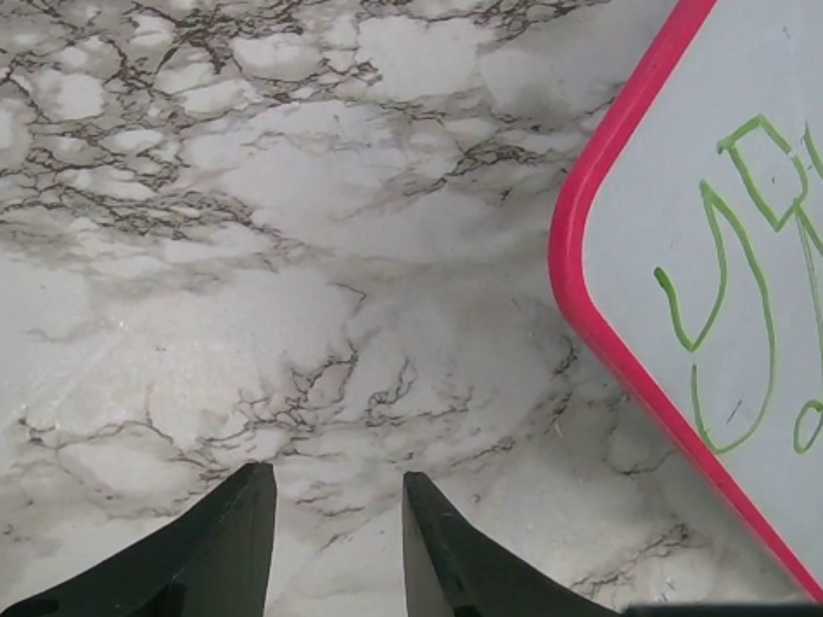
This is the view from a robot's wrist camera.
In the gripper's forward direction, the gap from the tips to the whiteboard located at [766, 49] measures 9.3 cm.
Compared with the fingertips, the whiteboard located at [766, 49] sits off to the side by 10.9 cm to the right.
